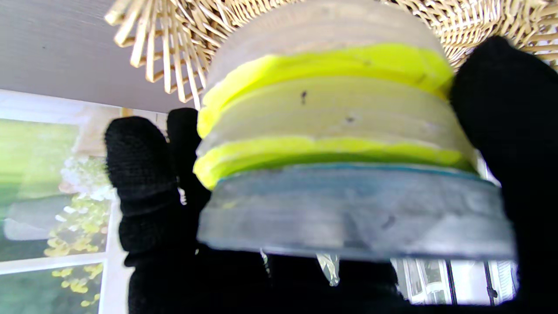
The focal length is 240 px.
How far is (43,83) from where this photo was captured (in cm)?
28.5

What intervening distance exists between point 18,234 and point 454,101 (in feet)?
1.43

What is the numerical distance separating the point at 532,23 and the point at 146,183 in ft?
0.84

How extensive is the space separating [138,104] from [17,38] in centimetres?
14.9

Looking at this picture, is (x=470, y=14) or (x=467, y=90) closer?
(x=467, y=90)

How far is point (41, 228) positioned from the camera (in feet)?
0.95

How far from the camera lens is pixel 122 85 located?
0.30 meters

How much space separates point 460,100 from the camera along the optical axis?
2.45 inches

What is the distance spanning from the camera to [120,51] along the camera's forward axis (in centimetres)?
23.6

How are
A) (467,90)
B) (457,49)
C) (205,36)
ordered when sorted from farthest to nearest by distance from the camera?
(457,49) → (205,36) → (467,90)

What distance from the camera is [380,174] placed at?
0.05 m

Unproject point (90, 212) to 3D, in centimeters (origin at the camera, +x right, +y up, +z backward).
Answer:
(-26.4, -7.8, -32.0)

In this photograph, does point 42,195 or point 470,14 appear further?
point 42,195

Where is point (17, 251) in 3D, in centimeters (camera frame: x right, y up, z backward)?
(-31.4, -11.3, -27.3)

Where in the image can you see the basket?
(174, 39)

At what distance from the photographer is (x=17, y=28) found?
0.647 feet

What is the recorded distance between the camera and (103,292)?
0.30 metres

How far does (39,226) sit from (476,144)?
1.411 feet
